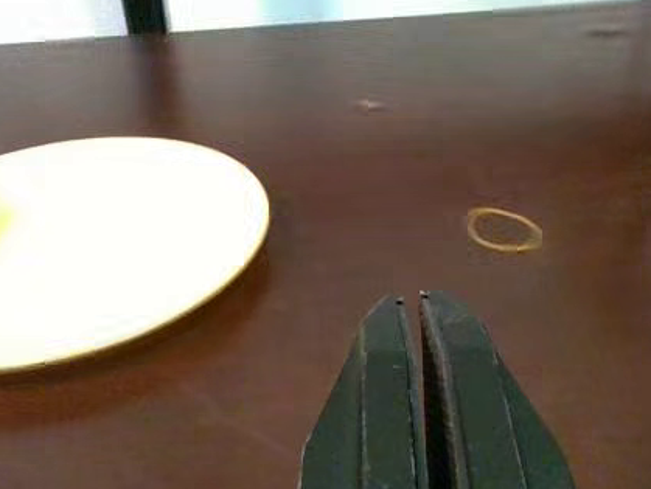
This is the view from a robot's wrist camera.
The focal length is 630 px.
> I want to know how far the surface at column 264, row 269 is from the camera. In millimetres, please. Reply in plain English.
The depth of the surface at column 264, row 269 is 306 millimetres.
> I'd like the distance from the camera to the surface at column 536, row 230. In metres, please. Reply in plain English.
The surface at column 536, row 230 appears at a camera distance of 0.325 metres.
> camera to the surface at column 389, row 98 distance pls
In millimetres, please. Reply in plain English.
In this image, the depth of the surface at column 389, row 98 is roughly 485 millimetres.
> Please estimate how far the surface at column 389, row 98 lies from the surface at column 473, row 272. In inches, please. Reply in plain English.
A straight line from the surface at column 389, row 98 to the surface at column 473, row 272 would be 9.0 inches long.
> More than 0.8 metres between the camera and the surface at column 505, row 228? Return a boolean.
false
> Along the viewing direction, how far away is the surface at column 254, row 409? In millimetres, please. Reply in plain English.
The surface at column 254, row 409 sits 233 millimetres from the camera.
